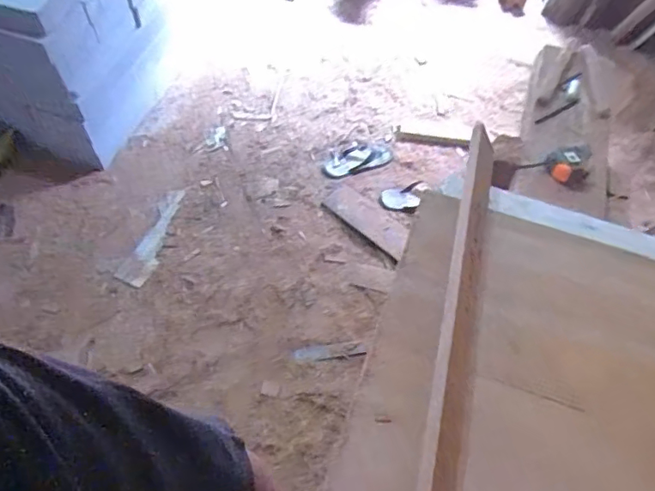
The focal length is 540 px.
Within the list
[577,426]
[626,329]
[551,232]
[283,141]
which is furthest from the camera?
[283,141]

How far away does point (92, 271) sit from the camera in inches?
63.13

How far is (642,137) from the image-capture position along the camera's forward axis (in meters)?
2.021

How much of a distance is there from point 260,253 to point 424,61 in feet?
4.036

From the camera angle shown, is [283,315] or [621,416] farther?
[283,315]

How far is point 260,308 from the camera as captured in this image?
63.03 inches

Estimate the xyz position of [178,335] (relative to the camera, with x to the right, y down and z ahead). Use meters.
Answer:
(-0.418, 0.251, 1.538)

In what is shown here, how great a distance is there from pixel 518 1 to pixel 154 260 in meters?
2.095

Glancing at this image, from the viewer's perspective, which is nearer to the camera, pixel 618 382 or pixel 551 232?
pixel 618 382

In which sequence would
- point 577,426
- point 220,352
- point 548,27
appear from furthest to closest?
point 548,27 → point 220,352 → point 577,426

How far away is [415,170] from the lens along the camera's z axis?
1.996 metres

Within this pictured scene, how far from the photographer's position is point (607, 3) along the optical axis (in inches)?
92.61

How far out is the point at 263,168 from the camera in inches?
73.50

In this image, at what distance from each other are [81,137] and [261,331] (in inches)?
33.42

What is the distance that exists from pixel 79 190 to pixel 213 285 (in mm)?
559

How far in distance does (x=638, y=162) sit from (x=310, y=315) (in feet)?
4.579

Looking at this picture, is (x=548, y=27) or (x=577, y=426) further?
(x=548, y=27)

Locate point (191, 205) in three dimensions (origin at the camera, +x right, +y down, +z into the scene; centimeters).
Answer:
(-43.0, -12.6, 173.2)

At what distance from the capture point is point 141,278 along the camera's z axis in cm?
158.9

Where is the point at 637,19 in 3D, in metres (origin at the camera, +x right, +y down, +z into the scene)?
(1.350, -0.986, 2.332)

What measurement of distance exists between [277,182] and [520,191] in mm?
1003

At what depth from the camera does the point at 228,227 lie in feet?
5.695

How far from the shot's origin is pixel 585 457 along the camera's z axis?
67.3cm
